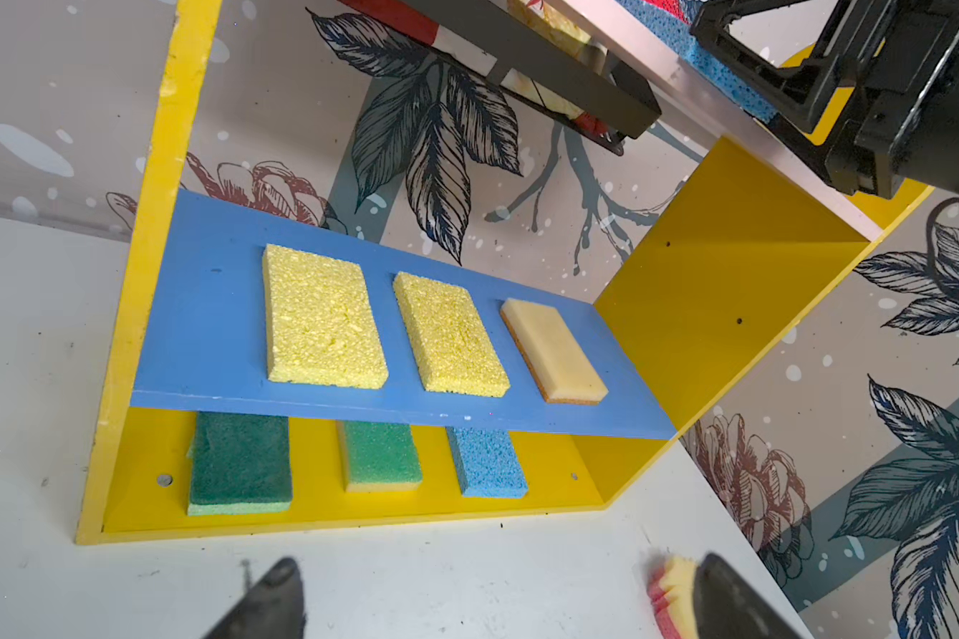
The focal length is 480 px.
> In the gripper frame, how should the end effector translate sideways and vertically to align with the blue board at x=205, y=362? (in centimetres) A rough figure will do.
17 centimetres to the left, then 7 centimetres down
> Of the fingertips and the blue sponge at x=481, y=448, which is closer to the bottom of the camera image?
the fingertips
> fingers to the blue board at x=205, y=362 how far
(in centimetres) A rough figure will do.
~26 centimetres
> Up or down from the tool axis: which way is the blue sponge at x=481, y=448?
down
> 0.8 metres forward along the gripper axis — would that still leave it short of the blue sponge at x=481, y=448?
no
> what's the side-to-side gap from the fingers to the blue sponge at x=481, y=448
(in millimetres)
15 millimetres to the left
